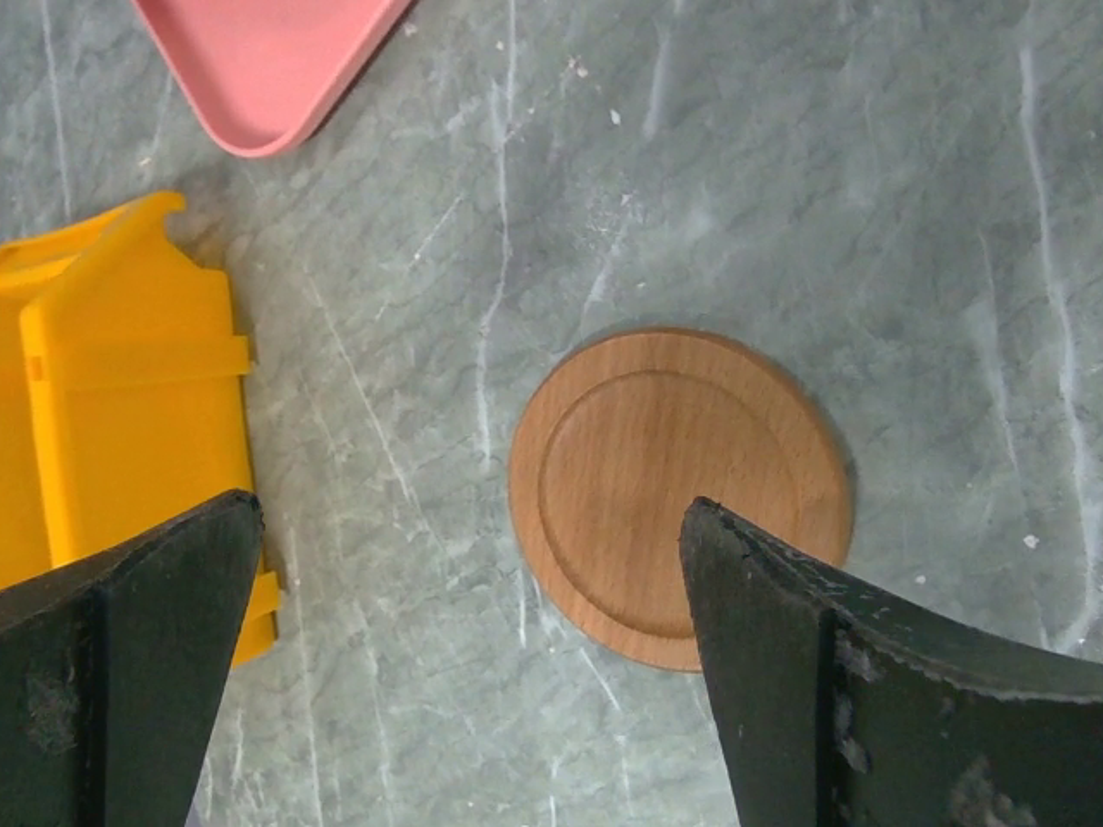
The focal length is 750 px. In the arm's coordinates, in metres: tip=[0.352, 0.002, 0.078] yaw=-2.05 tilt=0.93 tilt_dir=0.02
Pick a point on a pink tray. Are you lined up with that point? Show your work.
Pink tray: pixel (267, 55)
Spot straight below the gripper: (594, 464)
Gap right in the picture ≈ -0.122 m
Gap up in the picture ≈ 0.127 m
Picture right, in the arm's axes = (cos(yaw), sin(yaw)) = (cos(-2.05), sin(-2.05)) = (-0.461, -0.887)
Picture up, in the arm's axes = (-sin(yaw), cos(yaw)) = (0.887, -0.461)
Move = gap right * picture right + gap up * picture up = -0.122 * (-0.461, -0.887) + 0.127 * (0.887, -0.461) = (0.169, 0.050) m
New position = tip + move = (0.352, 0.002) + (0.169, 0.050) = (0.521, 0.052) m
Length of the move = sqrt(0.169^2 + 0.050^2) = 0.176 m
Lined up (within 0.02 m)? 0.176 >= 0.02, so no
